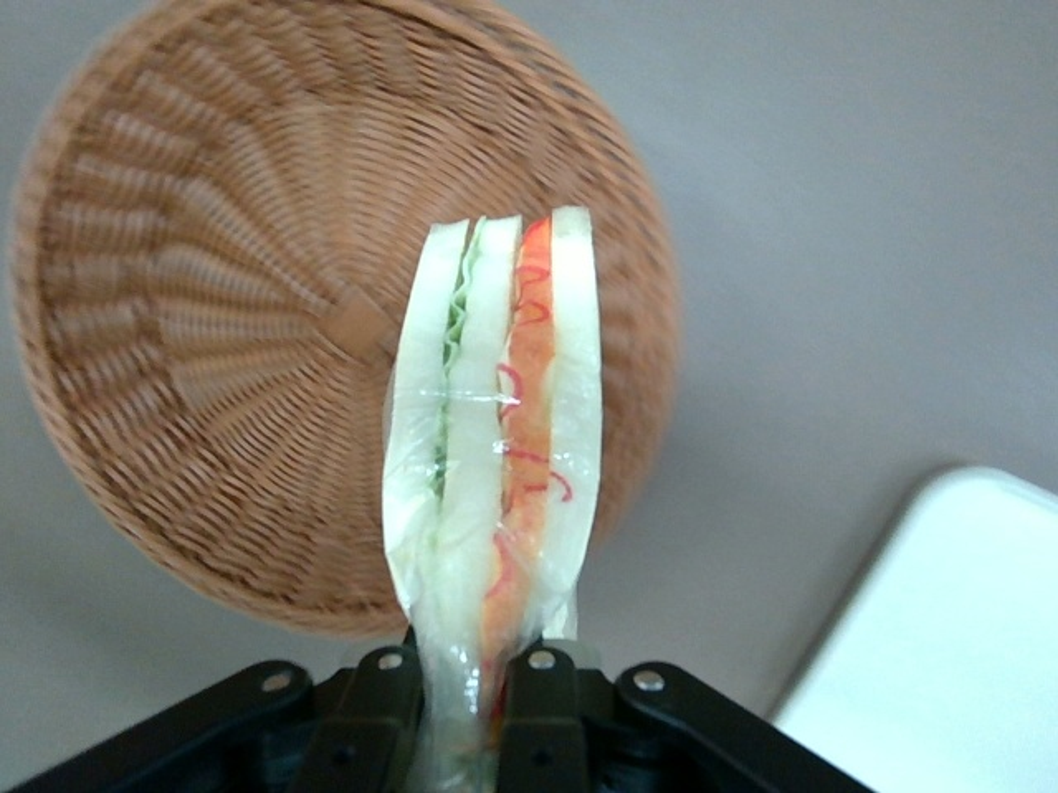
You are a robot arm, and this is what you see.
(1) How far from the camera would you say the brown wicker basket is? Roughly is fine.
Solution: 12 inches
